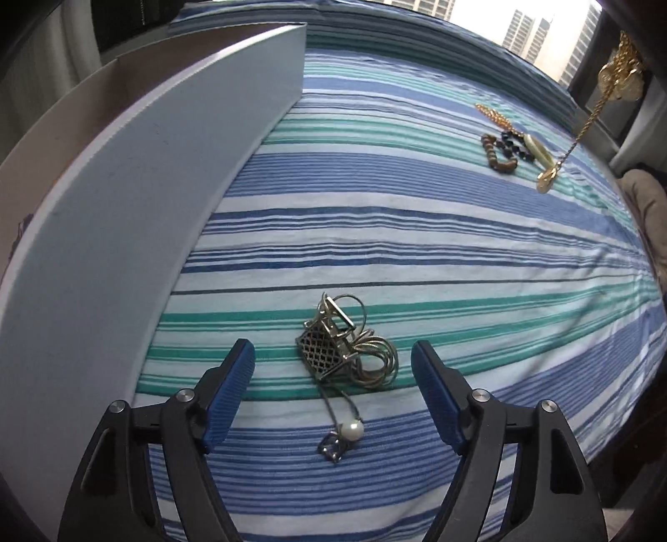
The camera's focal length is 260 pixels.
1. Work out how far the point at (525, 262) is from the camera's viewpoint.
17.6 cm.
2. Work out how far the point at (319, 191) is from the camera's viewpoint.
18.1 cm.
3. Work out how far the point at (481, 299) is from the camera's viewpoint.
15.5 cm.
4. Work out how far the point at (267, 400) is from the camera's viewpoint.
11.6 cm.
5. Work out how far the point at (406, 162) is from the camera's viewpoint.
21.0 cm.
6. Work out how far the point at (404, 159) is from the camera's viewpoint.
21.3 cm.
